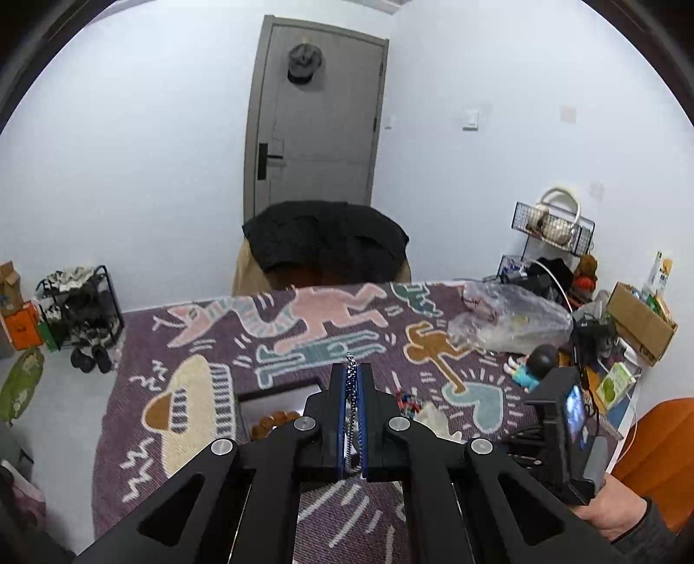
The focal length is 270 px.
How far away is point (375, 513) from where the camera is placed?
0.702 ft

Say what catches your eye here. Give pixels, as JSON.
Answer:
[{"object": "silver chain", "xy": [352, 417]}]

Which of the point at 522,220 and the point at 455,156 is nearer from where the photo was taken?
the point at 522,220

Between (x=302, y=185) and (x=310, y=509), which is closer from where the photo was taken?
(x=310, y=509)

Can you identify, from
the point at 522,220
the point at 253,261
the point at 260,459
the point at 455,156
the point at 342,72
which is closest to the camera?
the point at 260,459

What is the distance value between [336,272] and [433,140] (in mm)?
980

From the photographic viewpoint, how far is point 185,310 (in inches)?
17.70

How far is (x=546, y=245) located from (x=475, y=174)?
459mm

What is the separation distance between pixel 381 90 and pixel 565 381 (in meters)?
1.967

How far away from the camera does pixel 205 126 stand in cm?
113.7

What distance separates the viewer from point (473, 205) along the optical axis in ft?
3.406

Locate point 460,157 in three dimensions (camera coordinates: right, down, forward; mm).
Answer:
(518, -671, 1035)

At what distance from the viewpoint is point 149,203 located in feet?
3.919

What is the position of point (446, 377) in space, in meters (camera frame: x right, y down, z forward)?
(0.160, 0.125, 0.410)

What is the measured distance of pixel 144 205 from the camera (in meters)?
1.182

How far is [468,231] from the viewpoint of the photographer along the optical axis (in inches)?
43.14

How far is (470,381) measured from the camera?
0.404 m

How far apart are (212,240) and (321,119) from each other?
3.390 feet
